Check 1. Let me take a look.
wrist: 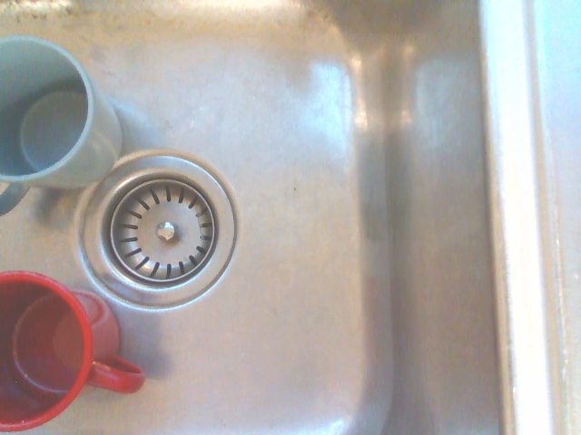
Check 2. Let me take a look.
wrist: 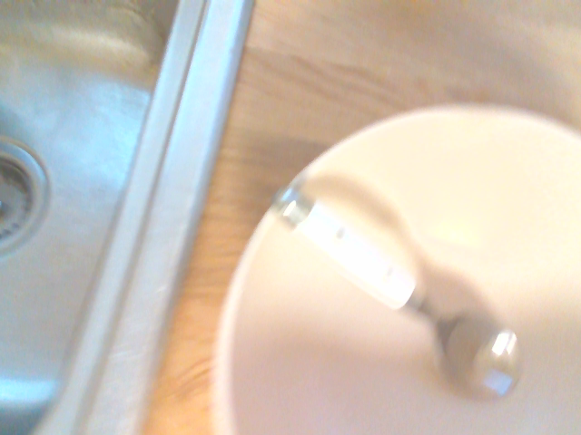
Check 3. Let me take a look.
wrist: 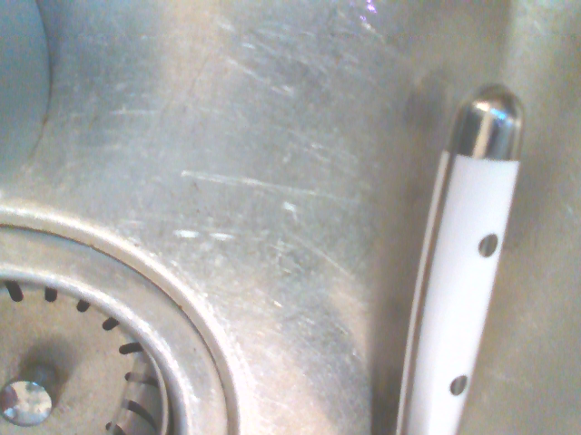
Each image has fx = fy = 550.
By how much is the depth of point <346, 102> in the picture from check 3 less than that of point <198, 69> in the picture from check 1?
285 mm
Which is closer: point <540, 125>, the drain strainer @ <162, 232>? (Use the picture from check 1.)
point <540, 125>
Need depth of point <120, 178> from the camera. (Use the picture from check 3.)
131 mm
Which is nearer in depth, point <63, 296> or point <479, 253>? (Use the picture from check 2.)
point <479, 253>
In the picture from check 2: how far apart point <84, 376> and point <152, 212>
87 mm
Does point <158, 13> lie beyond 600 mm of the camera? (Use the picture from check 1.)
no
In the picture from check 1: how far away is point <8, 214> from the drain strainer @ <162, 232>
115 mm
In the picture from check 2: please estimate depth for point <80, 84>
516 mm
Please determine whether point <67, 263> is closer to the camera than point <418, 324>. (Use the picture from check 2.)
no
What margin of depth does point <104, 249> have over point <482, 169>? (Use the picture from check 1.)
197 mm
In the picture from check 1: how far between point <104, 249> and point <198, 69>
153 mm
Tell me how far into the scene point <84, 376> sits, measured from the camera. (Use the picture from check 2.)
272 mm
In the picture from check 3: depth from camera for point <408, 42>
128 mm
